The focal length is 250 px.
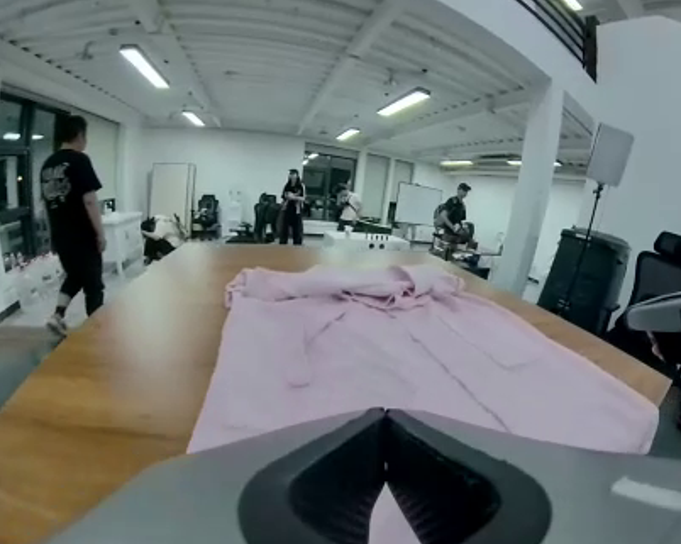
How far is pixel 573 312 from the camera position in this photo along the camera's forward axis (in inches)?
61.59

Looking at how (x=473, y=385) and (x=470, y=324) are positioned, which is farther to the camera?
(x=470, y=324)

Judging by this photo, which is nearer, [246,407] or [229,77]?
[246,407]

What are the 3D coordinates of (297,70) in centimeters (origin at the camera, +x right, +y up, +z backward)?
(-64.8, 268.5, -296.9)

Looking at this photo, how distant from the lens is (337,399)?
240mm

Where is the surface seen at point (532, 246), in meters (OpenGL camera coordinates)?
(1.771, 0.260, -1.977)

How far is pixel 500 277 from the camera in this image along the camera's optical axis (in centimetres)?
219.2

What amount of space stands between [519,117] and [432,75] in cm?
154.5

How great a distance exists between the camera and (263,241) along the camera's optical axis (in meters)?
4.051

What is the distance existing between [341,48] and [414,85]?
118.2 centimetres

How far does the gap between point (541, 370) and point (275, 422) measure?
365mm

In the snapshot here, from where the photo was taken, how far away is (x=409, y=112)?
4074mm

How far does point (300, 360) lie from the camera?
298 millimetres

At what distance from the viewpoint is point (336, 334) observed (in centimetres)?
36.4

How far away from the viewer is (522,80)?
2037 millimetres

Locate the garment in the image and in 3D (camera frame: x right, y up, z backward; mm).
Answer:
[417,351], at (107, -113, -339)

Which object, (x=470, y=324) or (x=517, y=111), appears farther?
(x=517, y=111)

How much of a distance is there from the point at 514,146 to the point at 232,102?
5.459 m
